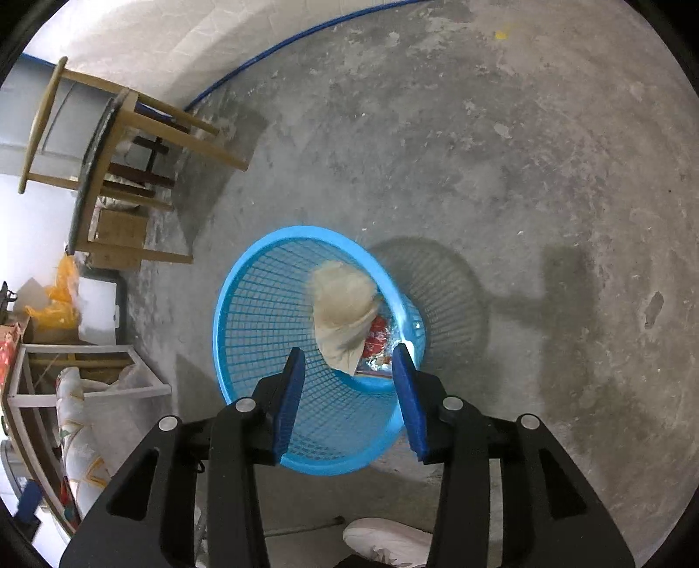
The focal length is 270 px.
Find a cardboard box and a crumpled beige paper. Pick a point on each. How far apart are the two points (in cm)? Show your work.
Cardboard box: pixel (120, 238), depth ≈ 92.6 cm
Crumpled beige paper: pixel (345, 306), depth ≈ 36.6 cm
Difference across the image ≈ 110.4 cm
Depth difference = 92.6 − 36.6 = 56.0 cm
Distance = √(difference across the image² + depth difference²) = √(110.4² + 56.0²) = 123.8 cm
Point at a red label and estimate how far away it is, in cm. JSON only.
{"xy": [378, 337], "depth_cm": 38.9}
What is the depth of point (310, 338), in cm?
42.0
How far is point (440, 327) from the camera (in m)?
0.382
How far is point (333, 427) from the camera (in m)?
0.310
